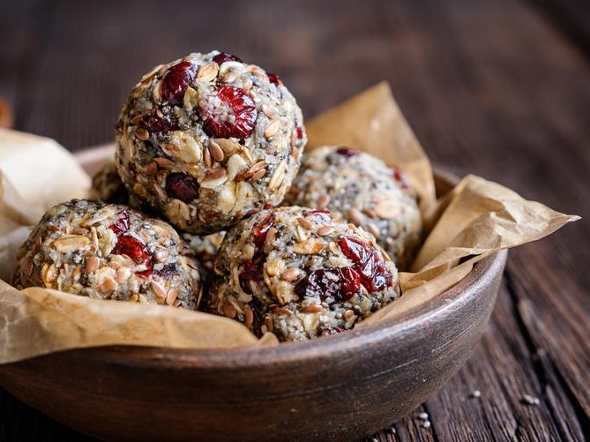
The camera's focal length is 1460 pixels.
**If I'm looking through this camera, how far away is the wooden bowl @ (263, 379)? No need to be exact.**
approx. 31 centimetres

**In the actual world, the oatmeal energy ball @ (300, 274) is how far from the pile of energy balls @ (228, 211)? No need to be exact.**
approx. 3 centimetres

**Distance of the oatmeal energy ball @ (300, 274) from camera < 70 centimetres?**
yes

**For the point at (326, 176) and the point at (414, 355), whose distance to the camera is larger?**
the point at (326, 176)

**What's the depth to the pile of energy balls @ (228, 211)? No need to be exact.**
approx. 35 centimetres

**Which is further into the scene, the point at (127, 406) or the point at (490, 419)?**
the point at (490, 419)

